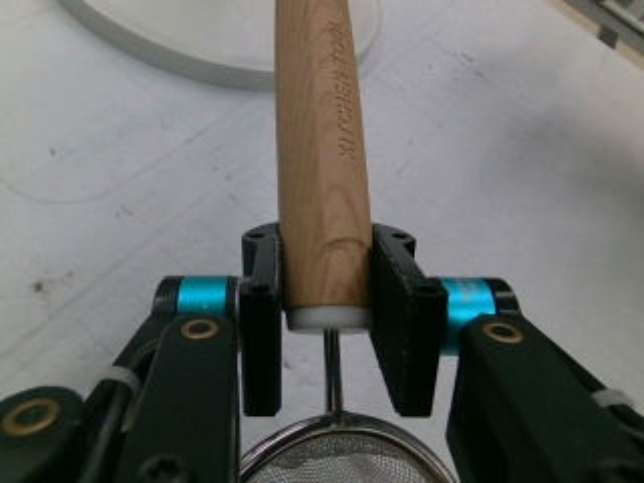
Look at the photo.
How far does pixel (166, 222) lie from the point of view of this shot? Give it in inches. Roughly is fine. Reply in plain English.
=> Looking through the camera, pixel (166, 222) is about 7 inches away.
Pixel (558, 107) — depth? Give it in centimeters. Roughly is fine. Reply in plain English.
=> Relative to the camera, pixel (558, 107) sits at a depth of 33 centimeters.
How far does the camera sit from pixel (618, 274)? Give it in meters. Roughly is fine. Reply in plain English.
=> From where the picture was taken, pixel (618, 274) is about 0.26 meters away.
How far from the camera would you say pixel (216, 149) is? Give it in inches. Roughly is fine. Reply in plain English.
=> Seen from the camera, pixel (216, 149) lies at a depth of 8 inches.
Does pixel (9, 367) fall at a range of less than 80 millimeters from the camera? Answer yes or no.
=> No.
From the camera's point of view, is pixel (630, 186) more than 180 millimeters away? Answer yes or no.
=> Yes.
